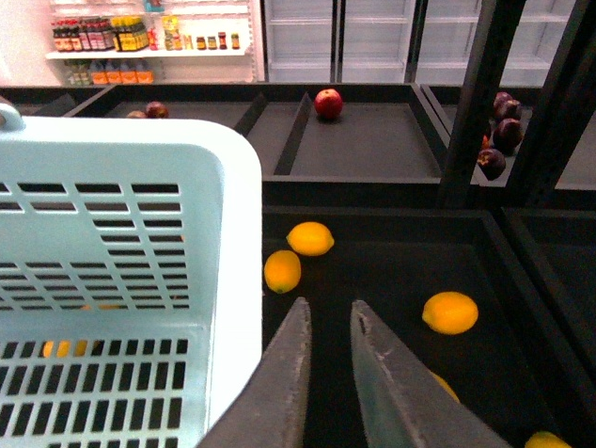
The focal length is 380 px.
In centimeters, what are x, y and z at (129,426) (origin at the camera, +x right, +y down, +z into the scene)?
(-13.3, 15.9, 28.9)

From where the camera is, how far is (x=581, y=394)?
460mm

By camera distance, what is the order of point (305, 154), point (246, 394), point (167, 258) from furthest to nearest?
point (305, 154) > point (167, 258) > point (246, 394)

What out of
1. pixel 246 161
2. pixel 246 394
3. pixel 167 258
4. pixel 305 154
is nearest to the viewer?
pixel 246 394

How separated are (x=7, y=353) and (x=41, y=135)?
239 mm

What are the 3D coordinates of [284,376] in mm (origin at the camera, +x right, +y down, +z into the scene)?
(-3, 28, 69)

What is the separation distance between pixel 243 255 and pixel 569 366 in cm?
53.3

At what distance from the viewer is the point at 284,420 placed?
6.0 cm

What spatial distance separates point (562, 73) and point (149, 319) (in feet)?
2.433

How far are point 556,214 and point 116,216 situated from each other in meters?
0.803

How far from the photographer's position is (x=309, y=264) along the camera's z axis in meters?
0.726

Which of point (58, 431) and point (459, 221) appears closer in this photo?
point (58, 431)

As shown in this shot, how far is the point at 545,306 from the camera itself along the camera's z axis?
0.565 m

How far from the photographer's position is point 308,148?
1097 mm

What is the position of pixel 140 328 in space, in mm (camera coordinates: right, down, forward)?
(-142, 94, 334)

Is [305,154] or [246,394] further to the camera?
[305,154]

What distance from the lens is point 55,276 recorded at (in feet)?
0.931

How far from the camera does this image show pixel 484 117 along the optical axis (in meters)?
0.668

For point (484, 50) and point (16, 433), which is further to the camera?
point (484, 50)

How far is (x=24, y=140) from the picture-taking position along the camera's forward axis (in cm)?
18.6

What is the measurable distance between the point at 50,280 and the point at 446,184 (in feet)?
2.261

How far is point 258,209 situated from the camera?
0.175 m

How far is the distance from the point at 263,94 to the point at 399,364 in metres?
1.453
